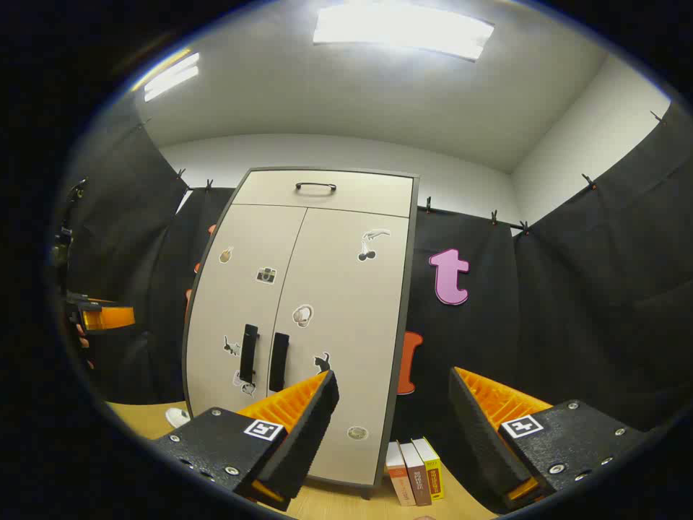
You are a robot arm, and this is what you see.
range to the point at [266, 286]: 51.3 centimeters
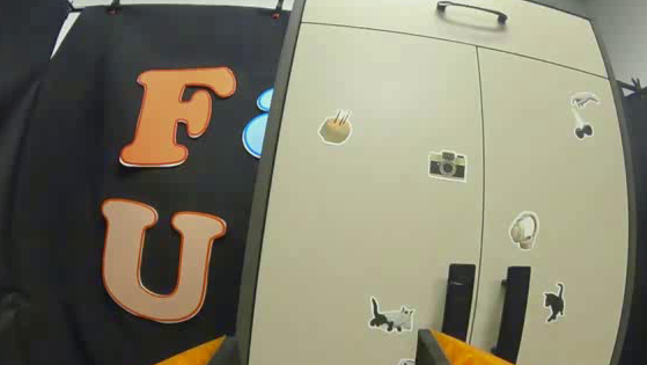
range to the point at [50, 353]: 68.2 centimeters
